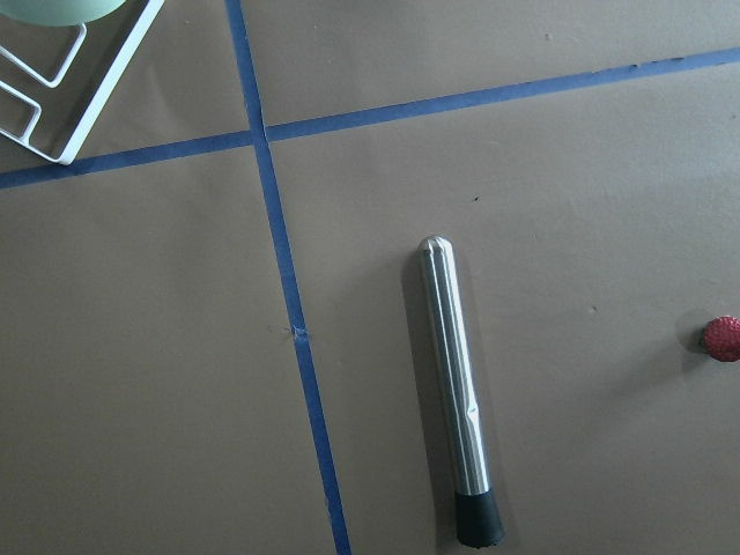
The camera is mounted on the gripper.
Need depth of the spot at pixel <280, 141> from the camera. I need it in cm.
around 35.2 centimetres
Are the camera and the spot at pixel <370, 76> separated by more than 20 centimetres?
yes
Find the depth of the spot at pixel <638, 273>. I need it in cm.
around 38.0 centimetres
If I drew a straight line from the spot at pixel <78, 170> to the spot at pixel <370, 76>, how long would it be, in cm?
around 19.7 centimetres
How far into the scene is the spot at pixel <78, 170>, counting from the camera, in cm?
around 34.1 centimetres
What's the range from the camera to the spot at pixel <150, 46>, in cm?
around 34.2 centimetres
